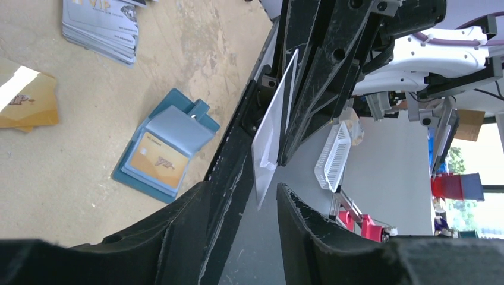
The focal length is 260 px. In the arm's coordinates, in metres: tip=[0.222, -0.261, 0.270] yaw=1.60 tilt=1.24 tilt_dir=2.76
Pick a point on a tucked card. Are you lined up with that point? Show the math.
Tucked card: pixel (159, 158)
Spot straight below the gripper: (85, 191)
Offset right in the picture ≈ 0.088 m
Offset up in the picture ≈ 0.050 m
Picture right, in the arm's axes = (cos(yaw), sin(yaw)) = (cos(1.60), sin(1.60)) = (-0.029, 1.000)
Picture up, in the arm's axes = (-sin(yaw), cos(yaw)) = (-1.000, -0.029)
Move = offset right × picture right + offset up × picture up = 0.088 × (-0.029, 1.000) + 0.050 × (-1.000, -0.029) = (-0.053, 0.087) m
New position = tip + move = (0.222, -0.261) + (-0.053, 0.087) = (0.169, -0.174) m
Distance to move = √((-0.053)² + 0.087²) = 0.102 m
Lined up (within 0.02 m)? 0.102 ≥ 0.02, so no
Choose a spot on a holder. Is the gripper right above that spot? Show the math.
Holder: pixel (177, 96)
Spot straight below the gripper: (85, 191)
Offset right in the picture ≈ 0.089 m
Offset up in the picture ≈ 0.140 m
Picture right, in the arm's axes = (cos(yaw), sin(yaw)) = (cos(1.60), sin(1.60)) = (-0.029, 1.000)
Picture up, in the arm's axes = (-sin(yaw), cos(yaw)) = (-1.000, -0.029)
Move = offset right × picture right + offset up × picture up = 0.089 × (-0.029, 1.000) + 0.140 × (-1.000, -0.029) = (-0.143, 0.085) m
New position = tip + move = (0.222, -0.261) + (-0.143, 0.085) = (0.079, -0.176) m
Distance to move = √((-0.143)² + 0.085²) = 0.166 m
Lined up (within 0.02 m)? 0.166 ≥ 0.02, so no
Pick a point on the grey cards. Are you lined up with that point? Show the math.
Grey cards: pixel (101, 24)
Spot straight below the gripper: (85, 191)
Offset right in the picture ≈ -0.016 m (measured in the arm's xy plane; from this camera angle, the point appears right of the landing spot)
Offset up in the picture ≈ 0.212 m
Picture right, in the arm's axes = (cos(yaw), sin(yaw)) = (cos(1.60), sin(1.60)) = (-0.029, 1.000)
Picture up, in the arm's axes = (-sin(yaw), cos(yaw)) = (-1.000, -0.029)
Move = offset right × picture right + offset up × picture up = -0.016 × (-0.029, 1.000) + 0.212 × (-1.000, -0.029) = (-0.212, -0.022) m
New position = tip + move = (0.222, -0.261) + (-0.212, -0.022) = (0.010, -0.283) m
Distance to move = √((-0.212)² + (-0.022)²) = 0.213 m
Lined up (within 0.02 m)? 0.213 ≥ 0.02, so no
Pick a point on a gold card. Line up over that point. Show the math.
Gold card: pixel (26, 101)
Spot straight below the gripper: (85, 191)
Offset right in the picture ≈ -0.071 m
Offset up in the picture ≈ 0.091 m
Picture right, in the arm's axes = (cos(yaw), sin(yaw)) = (cos(1.60), sin(1.60)) = (-0.029, 1.000)
Picture up, in the arm's axes = (-sin(yaw), cos(yaw)) = (-1.000, -0.029)
Move = offset right × picture right + offset up × picture up = -0.071 × (-0.029, 1.000) + 0.091 × (-1.000, -0.029) = (-0.089, -0.074) m
New position = tip + move = (0.222, -0.261) + (-0.089, -0.074) = (0.133, -0.335) m
Distance to move = √((-0.089)² + (-0.074)²) = 0.116 m
Lined up before moving (within 0.02 m)? 0.116 ≥ 0.02, so no
